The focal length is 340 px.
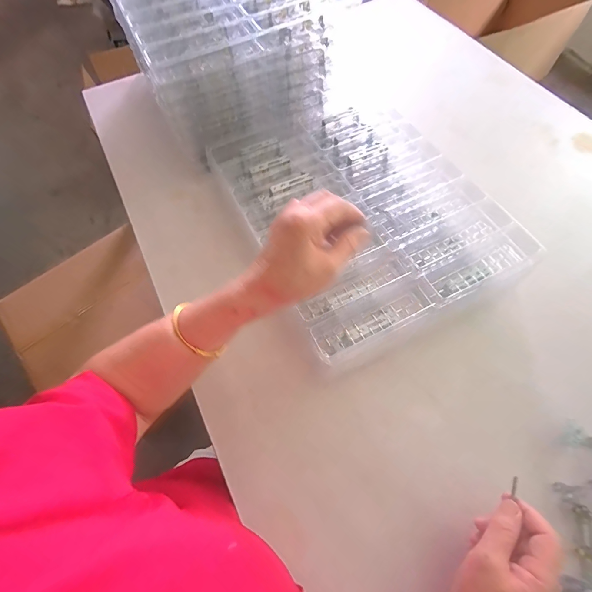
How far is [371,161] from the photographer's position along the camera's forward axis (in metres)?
0.572

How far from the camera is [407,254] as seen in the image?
487 mm

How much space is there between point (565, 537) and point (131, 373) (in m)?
0.500

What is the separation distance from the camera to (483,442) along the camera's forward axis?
43.0cm

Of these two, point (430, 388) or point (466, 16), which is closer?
point (430, 388)

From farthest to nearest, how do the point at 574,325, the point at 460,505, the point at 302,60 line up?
1. the point at 302,60
2. the point at 574,325
3. the point at 460,505

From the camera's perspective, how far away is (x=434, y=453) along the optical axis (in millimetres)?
418

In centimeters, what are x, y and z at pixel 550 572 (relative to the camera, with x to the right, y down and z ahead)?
(22.9, 24.8, 30.3)

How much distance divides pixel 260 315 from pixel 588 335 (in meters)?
0.496

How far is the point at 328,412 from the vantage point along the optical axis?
449 mm

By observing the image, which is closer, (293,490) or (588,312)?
(293,490)

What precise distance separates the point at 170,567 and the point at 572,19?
2500 mm

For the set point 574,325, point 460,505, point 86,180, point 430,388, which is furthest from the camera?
point 86,180

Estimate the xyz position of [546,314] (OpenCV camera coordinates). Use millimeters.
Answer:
(376, 28, 509)

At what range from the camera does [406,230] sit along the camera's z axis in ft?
1.664

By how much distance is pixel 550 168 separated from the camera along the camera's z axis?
2.070 ft

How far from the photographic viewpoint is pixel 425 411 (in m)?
0.445

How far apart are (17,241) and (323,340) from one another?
6.794ft

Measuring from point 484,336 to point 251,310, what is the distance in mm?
351

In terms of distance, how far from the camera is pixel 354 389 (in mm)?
454

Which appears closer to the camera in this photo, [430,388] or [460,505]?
[460,505]

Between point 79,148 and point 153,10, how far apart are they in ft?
4.905

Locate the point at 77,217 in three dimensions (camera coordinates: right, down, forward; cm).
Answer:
(-116.9, -42.1, 180.7)
